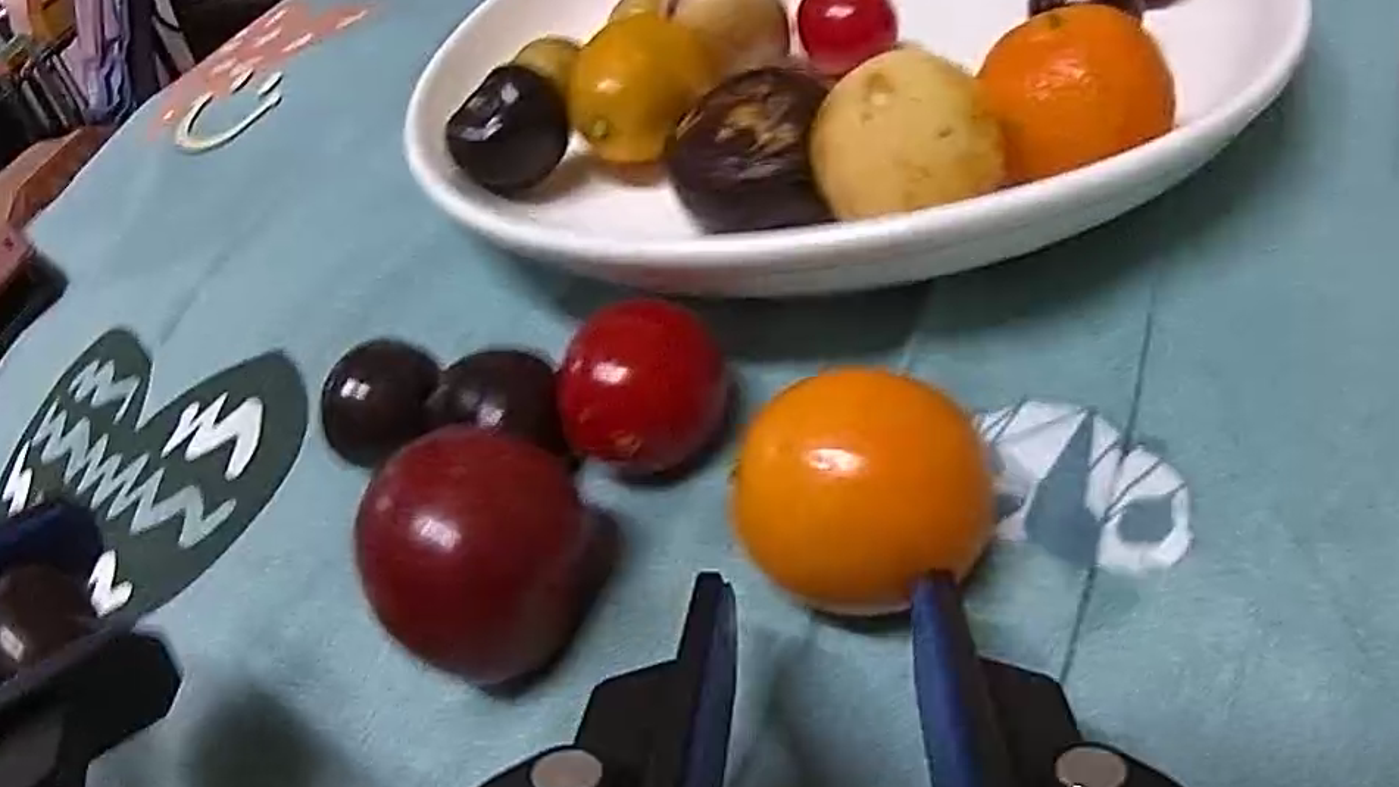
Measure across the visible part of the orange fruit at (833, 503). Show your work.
Physical size ≈ 3.8 cm
Edges: (743, 549), (976, 432)
Apparent size = √((976 - 743)² + (549 - 432)²) = 261 px
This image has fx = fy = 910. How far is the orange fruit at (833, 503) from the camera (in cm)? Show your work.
Depth = focal length · physical size / apparent size = 910 · 3.8 / 261 = 13.2 cm
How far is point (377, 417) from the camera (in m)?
0.172
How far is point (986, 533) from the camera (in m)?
0.132
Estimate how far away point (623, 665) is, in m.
0.142
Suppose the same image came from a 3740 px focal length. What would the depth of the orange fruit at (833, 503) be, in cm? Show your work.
Depth = focal length · physical size / apparent size = 3740 · 3.8 / 261 = 54.5 cm
